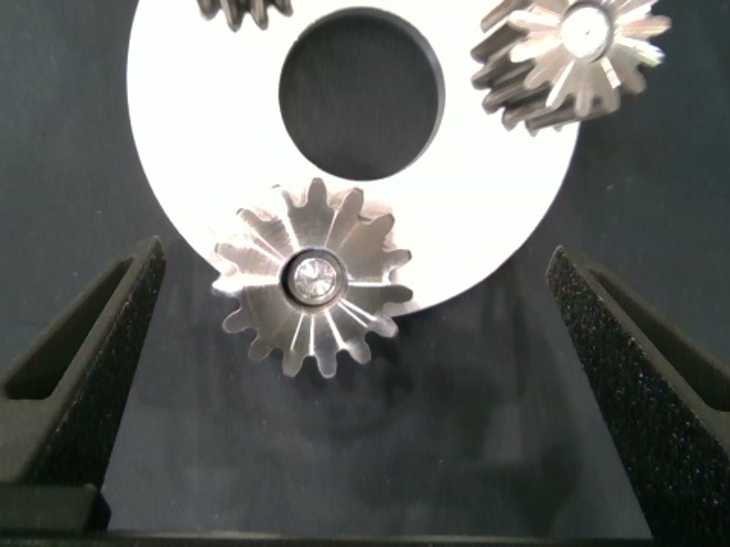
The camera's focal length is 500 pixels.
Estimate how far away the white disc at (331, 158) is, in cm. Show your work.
Actual size: about 13.4 cm
Endpoints: (140, 158), (569, 158)
Apparent size = 569 - 140 = 429 px
Depth = focal length * actual size / apparent size = 500 * 13.4 / 429 = 15.6 cm
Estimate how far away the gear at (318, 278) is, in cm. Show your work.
Actual size: about 4.0 cm
Endpoints: (228, 316), (388, 249)
Apparent size = sqrt((388 - 228)^2 + (316 - 249)^2) = 173 px
Depth = focal length * actual size / apparent size = 500 * 4.0 / 173 = 11.6 cm
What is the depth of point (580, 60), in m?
0.123
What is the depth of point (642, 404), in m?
0.087
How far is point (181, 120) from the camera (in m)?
0.149
